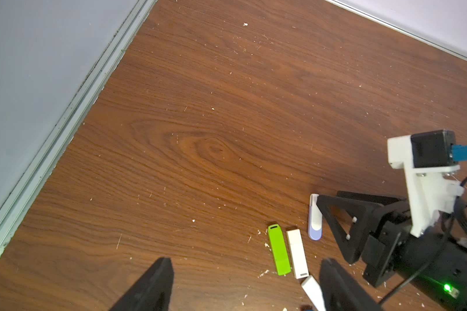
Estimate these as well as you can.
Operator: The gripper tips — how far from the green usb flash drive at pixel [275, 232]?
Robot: Roughly 0.179 meters
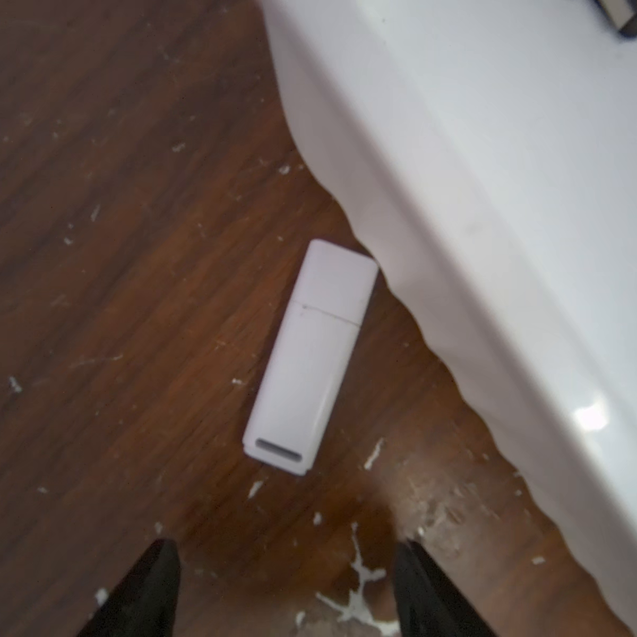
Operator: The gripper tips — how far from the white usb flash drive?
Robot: Roughly 0.051 meters
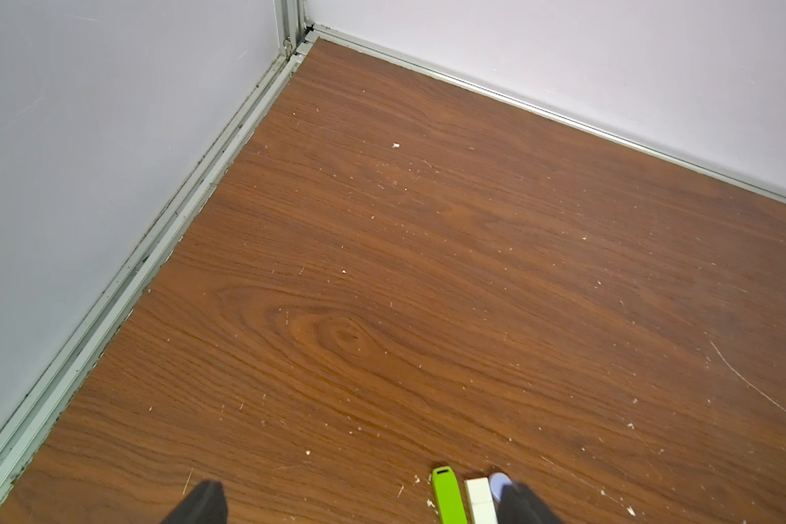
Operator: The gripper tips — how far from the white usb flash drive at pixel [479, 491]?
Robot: Roughly 0.223 meters
